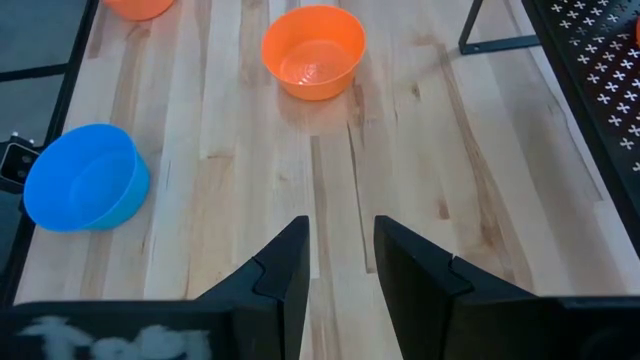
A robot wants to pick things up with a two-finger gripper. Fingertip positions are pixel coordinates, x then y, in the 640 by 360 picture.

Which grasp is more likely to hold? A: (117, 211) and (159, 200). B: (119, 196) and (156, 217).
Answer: B

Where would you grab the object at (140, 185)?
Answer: [[125, 183], [166, 200]]

